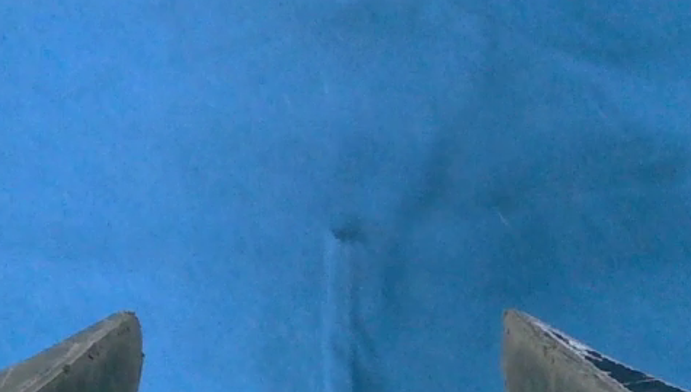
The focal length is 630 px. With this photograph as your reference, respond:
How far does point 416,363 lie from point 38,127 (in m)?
0.168

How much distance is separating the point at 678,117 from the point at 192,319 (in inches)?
6.71

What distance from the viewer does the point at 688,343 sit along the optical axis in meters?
0.176

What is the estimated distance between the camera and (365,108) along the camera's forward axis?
0.200m

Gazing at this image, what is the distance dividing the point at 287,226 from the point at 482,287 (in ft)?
0.221

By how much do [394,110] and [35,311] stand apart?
0.555ft

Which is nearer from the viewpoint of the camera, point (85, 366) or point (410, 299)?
point (85, 366)

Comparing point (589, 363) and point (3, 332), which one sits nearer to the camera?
point (589, 363)

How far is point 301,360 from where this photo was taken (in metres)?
0.217

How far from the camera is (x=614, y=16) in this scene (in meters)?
0.173

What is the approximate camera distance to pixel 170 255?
22.9cm

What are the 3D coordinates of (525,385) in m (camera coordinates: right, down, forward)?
(0.037, 0.039, 0.130)

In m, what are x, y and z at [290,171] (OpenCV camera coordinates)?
(-0.019, -0.009, 0.211)

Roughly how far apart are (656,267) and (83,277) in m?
0.201

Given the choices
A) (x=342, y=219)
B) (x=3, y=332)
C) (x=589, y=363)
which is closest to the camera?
(x=589, y=363)

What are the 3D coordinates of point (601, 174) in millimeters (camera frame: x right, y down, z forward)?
(72, -6, 179)

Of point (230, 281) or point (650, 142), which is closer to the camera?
point (650, 142)

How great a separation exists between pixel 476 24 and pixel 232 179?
0.095 m

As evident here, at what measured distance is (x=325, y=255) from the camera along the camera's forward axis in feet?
0.688

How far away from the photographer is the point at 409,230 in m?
0.200

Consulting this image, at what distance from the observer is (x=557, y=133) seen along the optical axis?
0.182 metres

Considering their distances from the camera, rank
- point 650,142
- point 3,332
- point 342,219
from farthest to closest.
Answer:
point 3,332 > point 342,219 > point 650,142

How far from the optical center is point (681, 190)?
0.171 metres
